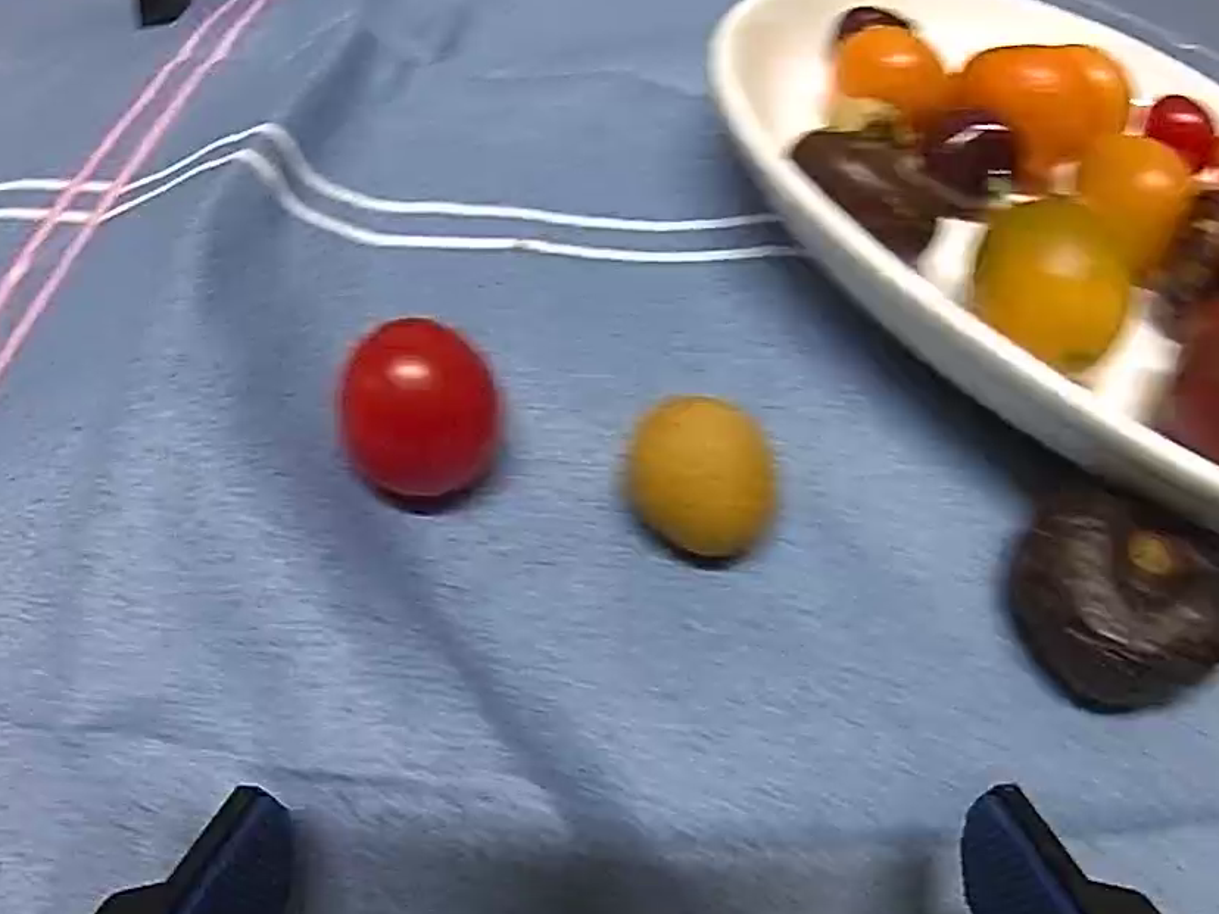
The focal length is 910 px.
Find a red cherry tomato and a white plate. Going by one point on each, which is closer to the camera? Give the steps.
Red cherry tomato: pixel (417, 389), depth ≈ 14.1 cm
White plate: pixel (769, 58), depth ≈ 22.2 cm
Comparison: 14.1 < 22.2
Closer to the camera: red cherry tomato
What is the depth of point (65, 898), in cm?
11.0
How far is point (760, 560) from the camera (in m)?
0.158
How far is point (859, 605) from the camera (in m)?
0.155
